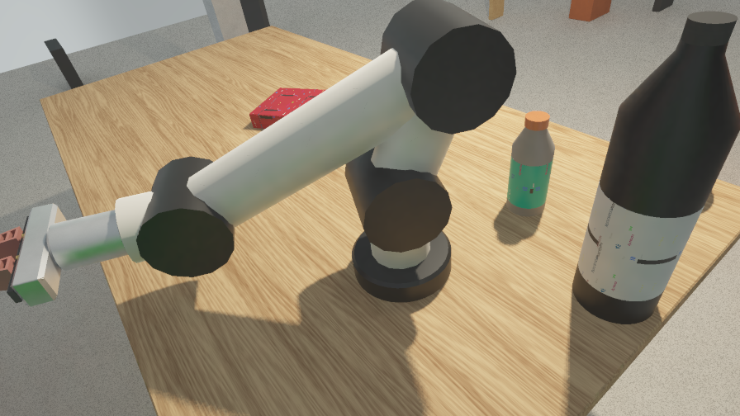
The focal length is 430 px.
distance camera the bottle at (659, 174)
14.0 in
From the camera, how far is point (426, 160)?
17.3 in
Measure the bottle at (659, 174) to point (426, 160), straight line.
7.9 in
